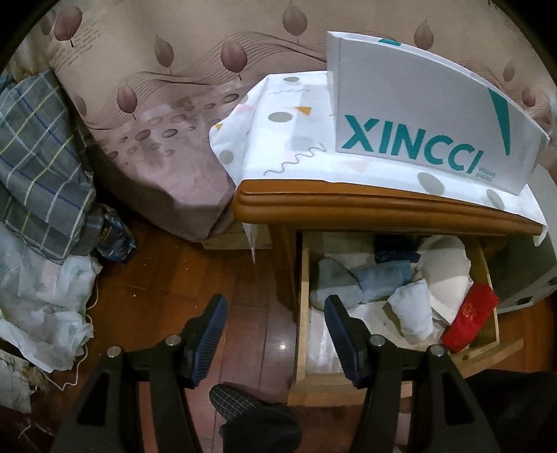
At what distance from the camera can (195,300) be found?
63.2cm

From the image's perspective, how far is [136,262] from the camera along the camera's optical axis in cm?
73.4

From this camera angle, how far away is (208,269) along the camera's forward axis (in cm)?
68.5

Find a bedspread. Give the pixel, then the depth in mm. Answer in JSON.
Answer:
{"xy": [174, 105], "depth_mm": 397}

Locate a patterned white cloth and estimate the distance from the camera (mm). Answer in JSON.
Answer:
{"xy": [279, 139], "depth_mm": 211}

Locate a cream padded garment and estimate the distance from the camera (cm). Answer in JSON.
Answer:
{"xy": [447, 275], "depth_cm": 26.1}

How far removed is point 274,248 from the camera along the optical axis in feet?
0.960

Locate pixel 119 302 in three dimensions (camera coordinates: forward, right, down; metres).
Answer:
(0.647, -0.609, 0.243)

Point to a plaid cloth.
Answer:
(38, 157)

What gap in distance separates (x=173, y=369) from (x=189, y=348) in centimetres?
1.2

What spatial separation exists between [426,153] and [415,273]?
219 mm

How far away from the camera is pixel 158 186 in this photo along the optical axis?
0.506m

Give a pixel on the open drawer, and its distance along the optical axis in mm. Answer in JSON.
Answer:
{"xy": [302, 296], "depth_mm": 279}

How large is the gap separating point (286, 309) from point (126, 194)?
68.0cm

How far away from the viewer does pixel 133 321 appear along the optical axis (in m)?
0.606

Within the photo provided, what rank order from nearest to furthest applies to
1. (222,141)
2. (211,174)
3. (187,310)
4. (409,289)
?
(409,289), (222,141), (211,174), (187,310)

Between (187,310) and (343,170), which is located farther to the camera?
(187,310)

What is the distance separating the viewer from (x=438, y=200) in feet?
0.497

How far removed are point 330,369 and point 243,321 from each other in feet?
1.163

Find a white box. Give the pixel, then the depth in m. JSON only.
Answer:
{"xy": [418, 115], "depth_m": 0.132}

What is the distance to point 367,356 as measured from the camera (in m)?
0.069

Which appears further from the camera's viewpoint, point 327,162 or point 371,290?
point 371,290

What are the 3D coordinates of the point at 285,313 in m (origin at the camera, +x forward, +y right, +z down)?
(0.584, 0.029, 0.207)
